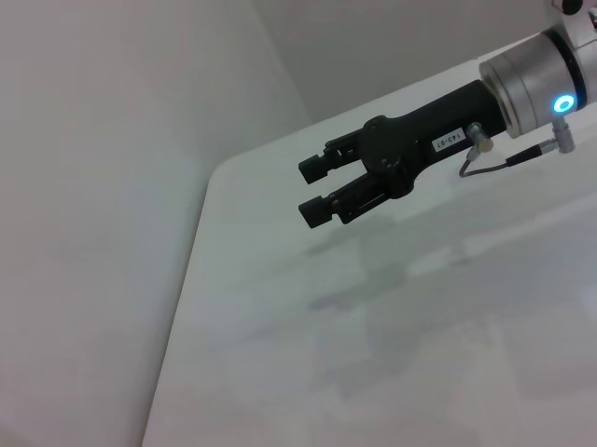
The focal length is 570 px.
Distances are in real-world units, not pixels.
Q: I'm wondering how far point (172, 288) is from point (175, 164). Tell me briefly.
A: Best guess: 11.3 cm.
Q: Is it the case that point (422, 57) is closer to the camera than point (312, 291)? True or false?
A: false
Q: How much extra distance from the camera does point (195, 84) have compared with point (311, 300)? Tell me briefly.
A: by 19.1 cm
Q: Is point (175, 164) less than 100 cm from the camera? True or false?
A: true
